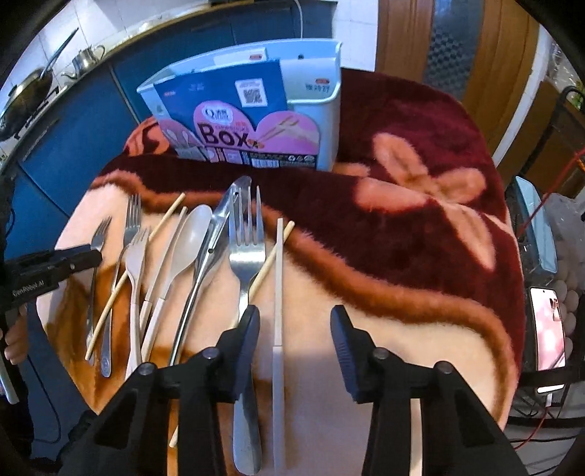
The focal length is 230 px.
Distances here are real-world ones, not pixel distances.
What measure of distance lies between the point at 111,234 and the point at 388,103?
0.387 metres

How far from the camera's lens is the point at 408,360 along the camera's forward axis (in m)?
0.115

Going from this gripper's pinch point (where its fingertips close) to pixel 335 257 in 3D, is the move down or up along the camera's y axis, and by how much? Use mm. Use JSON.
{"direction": "up", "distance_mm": 34}

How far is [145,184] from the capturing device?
21.0cm

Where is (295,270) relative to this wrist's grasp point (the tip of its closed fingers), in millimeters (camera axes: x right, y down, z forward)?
(1, -26, 20)

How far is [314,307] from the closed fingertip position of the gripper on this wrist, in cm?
1.5

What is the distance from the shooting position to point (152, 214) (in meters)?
0.187

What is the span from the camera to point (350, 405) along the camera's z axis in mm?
107

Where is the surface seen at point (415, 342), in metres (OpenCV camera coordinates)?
(0.078, 0.056, 0.119)

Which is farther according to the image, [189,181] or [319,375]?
[189,181]

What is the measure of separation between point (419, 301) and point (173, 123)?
0.257 meters

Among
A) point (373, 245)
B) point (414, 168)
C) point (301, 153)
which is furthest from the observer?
point (414, 168)

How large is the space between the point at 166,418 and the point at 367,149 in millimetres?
263

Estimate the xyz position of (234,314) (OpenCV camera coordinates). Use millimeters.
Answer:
(-38, 39, 140)

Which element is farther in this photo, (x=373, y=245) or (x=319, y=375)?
(x=373, y=245)

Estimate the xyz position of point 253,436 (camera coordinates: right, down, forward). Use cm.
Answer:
(-2.4, 11.1, 10.2)

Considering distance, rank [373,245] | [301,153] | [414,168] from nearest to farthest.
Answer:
1. [373,245]
2. [301,153]
3. [414,168]

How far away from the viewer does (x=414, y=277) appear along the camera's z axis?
0.137 m

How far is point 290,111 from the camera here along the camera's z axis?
13.7 cm

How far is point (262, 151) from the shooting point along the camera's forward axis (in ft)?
0.590

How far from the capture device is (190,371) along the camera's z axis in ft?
0.220

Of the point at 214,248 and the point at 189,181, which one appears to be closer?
the point at 214,248

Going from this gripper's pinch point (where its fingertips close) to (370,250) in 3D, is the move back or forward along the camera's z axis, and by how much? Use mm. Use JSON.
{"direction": "forward", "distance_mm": 20}

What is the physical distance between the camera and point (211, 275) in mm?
151

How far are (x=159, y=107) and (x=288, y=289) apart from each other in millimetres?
207

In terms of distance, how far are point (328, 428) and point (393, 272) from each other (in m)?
0.109

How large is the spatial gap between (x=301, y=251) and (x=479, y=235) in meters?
0.156
